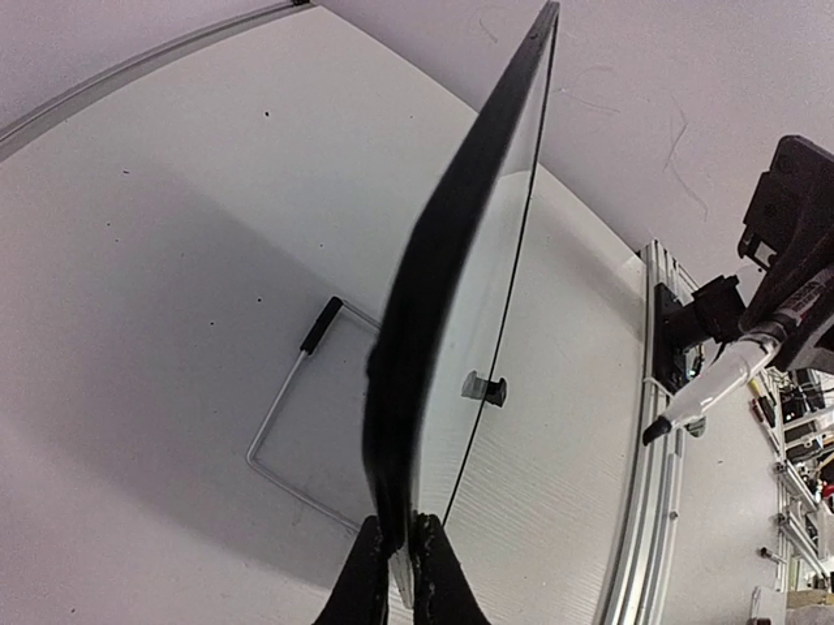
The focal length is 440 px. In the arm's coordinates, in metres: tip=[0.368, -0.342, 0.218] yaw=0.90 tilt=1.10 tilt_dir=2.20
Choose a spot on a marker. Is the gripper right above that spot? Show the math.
Marker: at (753, 350)
Where the gripper would land: (257, 544)
Offset right in the picture ≈ 0.057 m
Offset up in the picture ≈ 0.028 m
Picture right, in the arm's axes = (cos(yaw), sin(yaw)) = (cos(0.90), sin(0.90)) = (0.622, 0.783)
Picture up, in the arm's axes = (-sin(yaw), cos(yaw)) = (-0.783, 0.622)
Move = offset right × picture right + offset up × picture up = 0.057 × (0.622, 0.783) + 0.028 × (-0.783, 0.622) = (0.014, 0.062) m
New position = tip + move = (0.368, -0.342) + (0.014, 0.062) = (0.382, -0.280) m
Distance to move = √(0.014² + 0.062²) = 0.064 m
Lined up (within 0.02 m)? 0.064 ≥ 0.02, so no
